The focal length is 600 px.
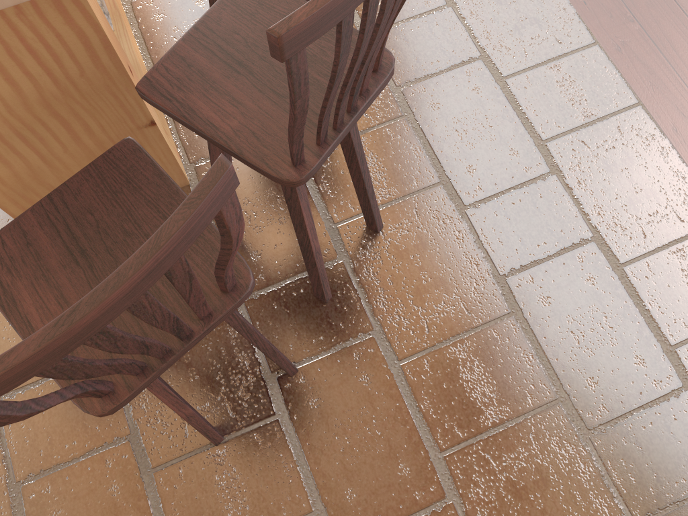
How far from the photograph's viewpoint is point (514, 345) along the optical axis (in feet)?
6.25

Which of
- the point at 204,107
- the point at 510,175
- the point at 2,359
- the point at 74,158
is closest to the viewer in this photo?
the point at 2,359

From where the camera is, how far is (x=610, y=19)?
2.34m

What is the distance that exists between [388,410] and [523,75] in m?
1.35

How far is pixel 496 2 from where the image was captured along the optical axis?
93.6 inches

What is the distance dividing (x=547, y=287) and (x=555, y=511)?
69cm

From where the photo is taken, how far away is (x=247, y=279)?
1094 mm

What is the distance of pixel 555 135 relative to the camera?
217cm

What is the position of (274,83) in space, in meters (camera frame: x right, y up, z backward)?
(-0.14, 0.36, -1.24)

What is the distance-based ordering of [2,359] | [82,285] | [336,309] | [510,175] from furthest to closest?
1. [510,175]
2. [336,309]
3. [82,285]
4. [2,359]

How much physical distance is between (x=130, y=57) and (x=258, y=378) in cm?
119

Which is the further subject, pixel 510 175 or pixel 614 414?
pixel 510 175

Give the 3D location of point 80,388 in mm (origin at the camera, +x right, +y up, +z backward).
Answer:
(-396, -196, -896)

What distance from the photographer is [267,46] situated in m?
1.27

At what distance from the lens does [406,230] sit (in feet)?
6.72

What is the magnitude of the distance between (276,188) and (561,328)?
3.51ft

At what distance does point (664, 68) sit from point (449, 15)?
0.84m

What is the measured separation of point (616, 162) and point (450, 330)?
874 millimetres

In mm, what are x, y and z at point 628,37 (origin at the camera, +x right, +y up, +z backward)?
(1104, 856, -2312)

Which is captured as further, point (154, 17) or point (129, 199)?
point (154, 17)

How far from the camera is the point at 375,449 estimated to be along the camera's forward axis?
5.92 ft

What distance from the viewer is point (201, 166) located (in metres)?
2.14

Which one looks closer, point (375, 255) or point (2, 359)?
point (2, 359)
